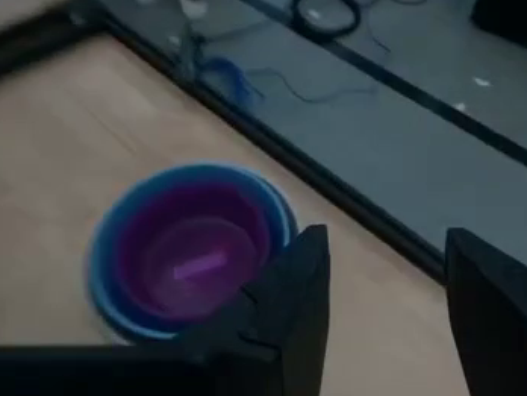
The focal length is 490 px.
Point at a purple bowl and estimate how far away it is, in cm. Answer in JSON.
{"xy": [194, 238], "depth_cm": 42.7}
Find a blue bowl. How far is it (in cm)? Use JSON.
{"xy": [137, 323], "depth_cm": 34.9}
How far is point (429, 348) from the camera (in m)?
0.435
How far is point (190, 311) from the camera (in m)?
0.370
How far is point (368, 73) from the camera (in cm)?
177.5
